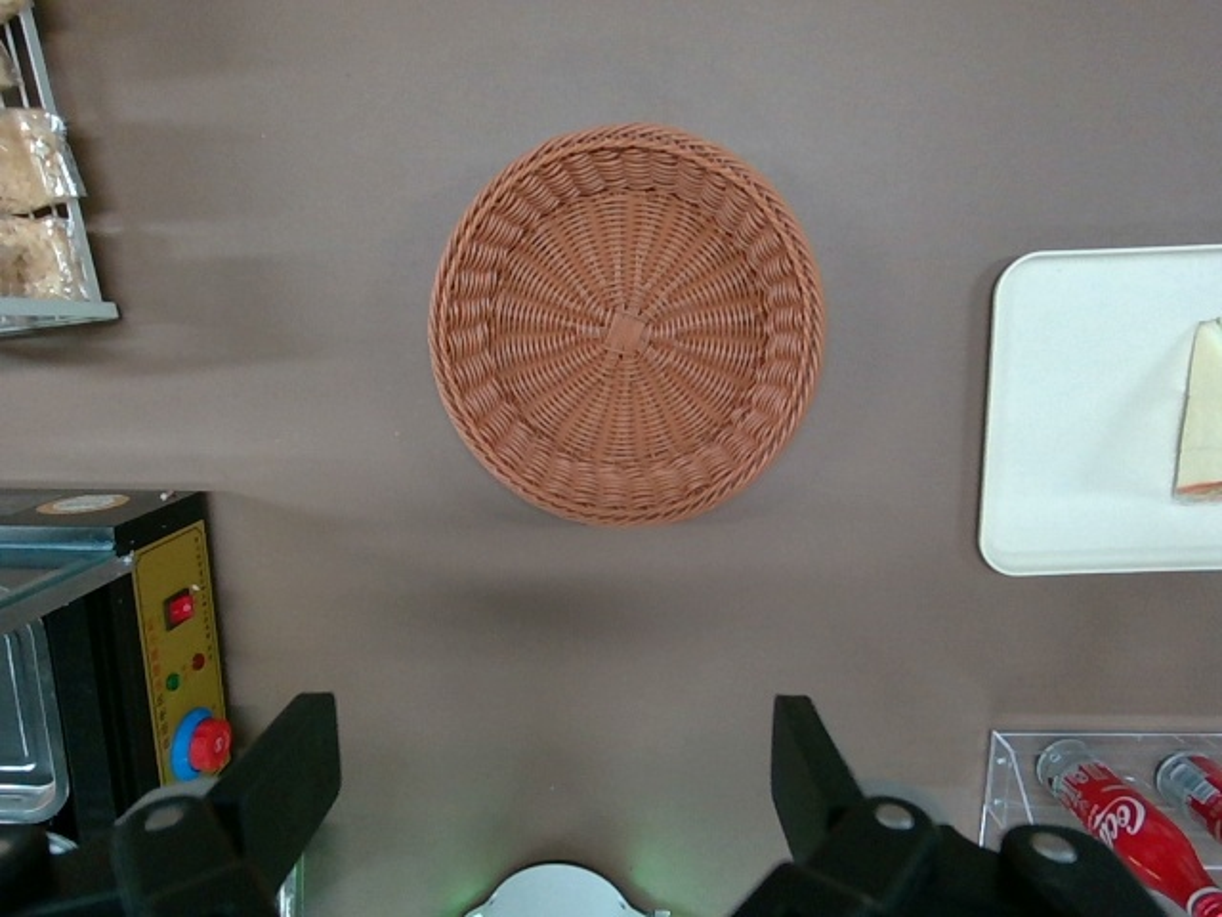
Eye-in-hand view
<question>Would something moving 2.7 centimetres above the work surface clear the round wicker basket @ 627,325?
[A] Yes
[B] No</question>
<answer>B</answer>
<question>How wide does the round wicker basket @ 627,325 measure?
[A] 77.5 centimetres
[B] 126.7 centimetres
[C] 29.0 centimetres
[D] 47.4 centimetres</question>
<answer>C</answer>
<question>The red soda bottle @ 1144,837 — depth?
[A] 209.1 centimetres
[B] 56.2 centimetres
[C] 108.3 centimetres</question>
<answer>B</answer>
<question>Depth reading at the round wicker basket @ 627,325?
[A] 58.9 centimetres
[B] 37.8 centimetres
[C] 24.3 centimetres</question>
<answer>A</answer>
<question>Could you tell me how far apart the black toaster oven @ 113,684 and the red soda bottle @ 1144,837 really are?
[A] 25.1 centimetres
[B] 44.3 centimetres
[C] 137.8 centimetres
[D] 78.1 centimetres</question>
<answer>D</answer>
